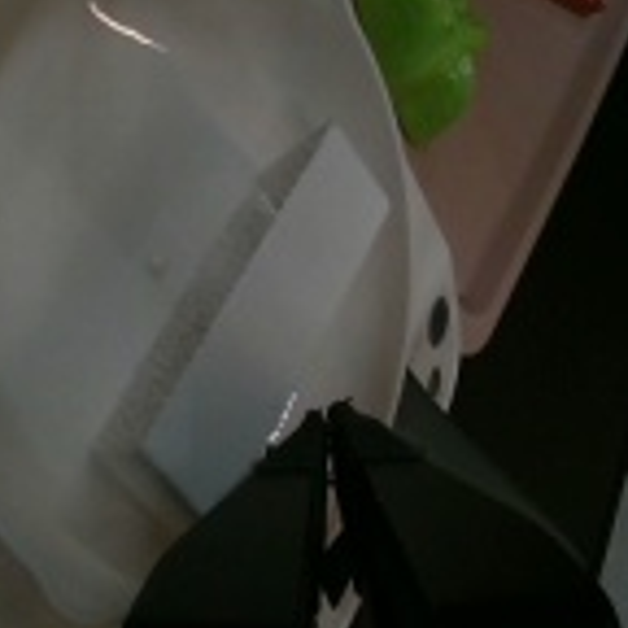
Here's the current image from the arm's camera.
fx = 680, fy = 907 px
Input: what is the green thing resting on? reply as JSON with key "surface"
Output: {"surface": "pink tray"}
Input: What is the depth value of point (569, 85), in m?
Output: 0.327 m.
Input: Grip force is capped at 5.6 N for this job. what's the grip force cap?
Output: The grip force cap is 5.6 N.
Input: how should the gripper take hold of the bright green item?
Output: gently, with light force
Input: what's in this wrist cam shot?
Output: A dim view of dark gripper jaws over a white container with a pale flat-sided object inside, next to a pink tray holding something bright green.
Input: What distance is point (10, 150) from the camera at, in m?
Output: 0.134 m.
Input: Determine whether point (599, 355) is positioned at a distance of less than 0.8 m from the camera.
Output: Yep.
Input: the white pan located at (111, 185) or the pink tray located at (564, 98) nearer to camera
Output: The white pan.
